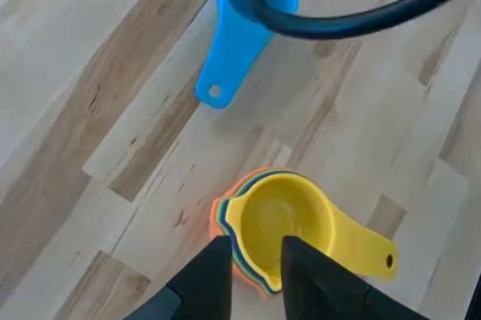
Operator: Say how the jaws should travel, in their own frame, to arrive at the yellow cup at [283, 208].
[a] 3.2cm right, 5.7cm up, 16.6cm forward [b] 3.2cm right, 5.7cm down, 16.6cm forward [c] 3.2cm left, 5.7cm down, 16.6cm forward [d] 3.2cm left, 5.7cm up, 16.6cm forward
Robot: b
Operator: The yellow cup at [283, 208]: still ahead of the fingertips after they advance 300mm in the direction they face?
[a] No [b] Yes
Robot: a
